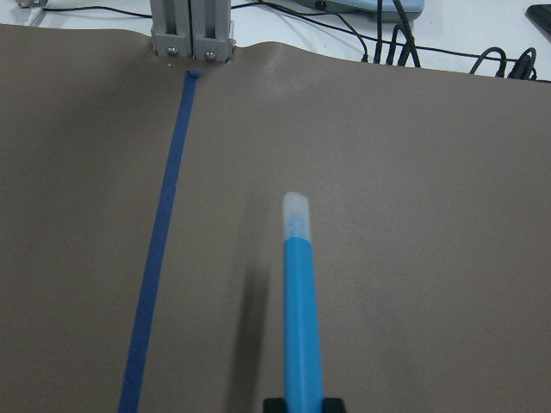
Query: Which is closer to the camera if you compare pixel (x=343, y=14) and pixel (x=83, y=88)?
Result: pixel (x=83, y=88)
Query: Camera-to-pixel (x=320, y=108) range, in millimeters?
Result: 348 millimetres
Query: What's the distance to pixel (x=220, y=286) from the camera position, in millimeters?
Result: 252 millimetres
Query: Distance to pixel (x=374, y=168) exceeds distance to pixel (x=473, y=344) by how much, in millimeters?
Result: 69 millimetres
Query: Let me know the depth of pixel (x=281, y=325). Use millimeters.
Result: 243 millimetres
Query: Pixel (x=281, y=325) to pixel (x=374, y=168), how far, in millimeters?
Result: 149 millimetres
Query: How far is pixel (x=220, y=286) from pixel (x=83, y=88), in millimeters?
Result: 210 millimetres
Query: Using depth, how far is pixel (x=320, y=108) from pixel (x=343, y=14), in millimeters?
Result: 339 millimetres
